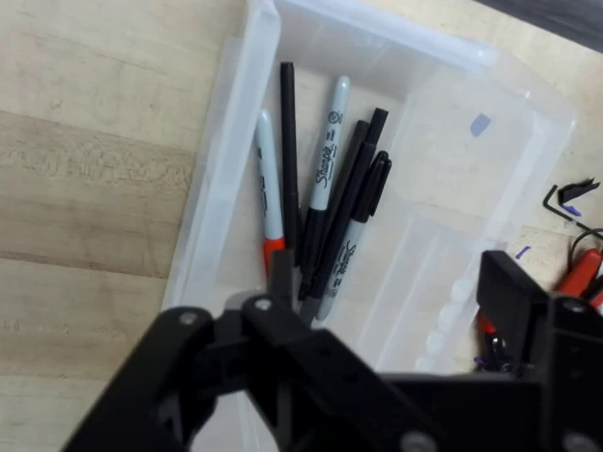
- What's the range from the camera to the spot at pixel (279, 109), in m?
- Depth: 0.284 m.
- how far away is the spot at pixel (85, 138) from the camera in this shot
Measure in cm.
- Maybe 27.1 cm.
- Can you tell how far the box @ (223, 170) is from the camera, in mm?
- It's 176 mm away.
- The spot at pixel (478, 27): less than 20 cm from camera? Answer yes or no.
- no
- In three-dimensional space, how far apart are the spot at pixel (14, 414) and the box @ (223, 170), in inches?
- approx 11.2 in
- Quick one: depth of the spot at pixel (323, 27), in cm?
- That's 24.6 cm.
